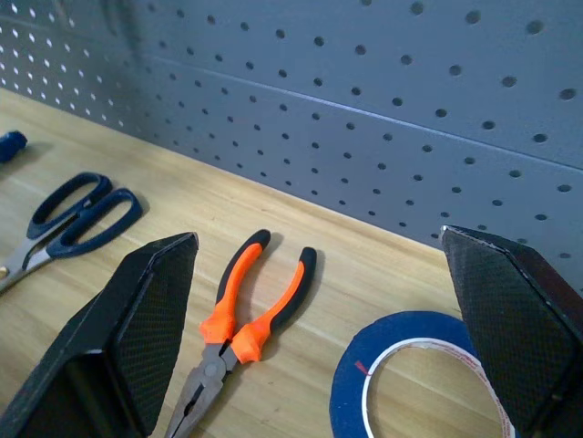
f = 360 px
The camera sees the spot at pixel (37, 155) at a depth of 354mm.
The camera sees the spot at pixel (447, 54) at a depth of 185mm.
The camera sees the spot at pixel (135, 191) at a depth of 317mm.
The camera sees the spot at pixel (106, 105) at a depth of 363mm.
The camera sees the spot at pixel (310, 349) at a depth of 226mm.
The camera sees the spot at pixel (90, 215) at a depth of 296mm.
